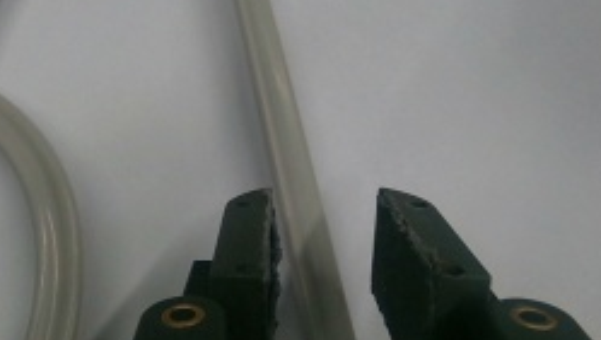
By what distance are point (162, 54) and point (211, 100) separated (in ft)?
0.076

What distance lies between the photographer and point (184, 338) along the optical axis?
0.063 m

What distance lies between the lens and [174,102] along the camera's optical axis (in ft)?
0.493

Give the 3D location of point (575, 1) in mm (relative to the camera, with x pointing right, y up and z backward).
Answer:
(103, 63, -203)

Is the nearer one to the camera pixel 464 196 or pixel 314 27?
pixel 464 196

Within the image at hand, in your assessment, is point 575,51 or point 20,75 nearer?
point 20,75

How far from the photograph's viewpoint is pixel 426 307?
7.6 cm

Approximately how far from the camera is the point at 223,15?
0.173m

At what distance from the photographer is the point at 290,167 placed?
0.428ft

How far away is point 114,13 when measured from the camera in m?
0.167

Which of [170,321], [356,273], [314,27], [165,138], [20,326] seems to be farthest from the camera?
[314,27]

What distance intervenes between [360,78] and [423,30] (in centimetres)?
3.4

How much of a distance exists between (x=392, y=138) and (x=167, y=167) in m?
0.065

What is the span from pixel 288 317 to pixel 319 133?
65mm

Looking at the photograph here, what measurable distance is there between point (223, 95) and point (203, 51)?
0.060 ft

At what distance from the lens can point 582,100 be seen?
0.174 metres

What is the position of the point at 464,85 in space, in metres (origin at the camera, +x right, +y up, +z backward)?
(0.052, 0.027, -0.170)

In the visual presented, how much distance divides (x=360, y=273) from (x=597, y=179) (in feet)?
0.289

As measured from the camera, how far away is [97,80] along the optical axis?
0.151 metres

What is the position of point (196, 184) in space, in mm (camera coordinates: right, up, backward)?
(-27, -4, -136)

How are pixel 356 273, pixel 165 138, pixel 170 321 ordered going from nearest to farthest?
1. pixel 170 321
2. pixel 356 273
3. pixel 165 138

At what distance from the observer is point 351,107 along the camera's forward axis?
159mm

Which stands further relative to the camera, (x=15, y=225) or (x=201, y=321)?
(x=15, y=225)
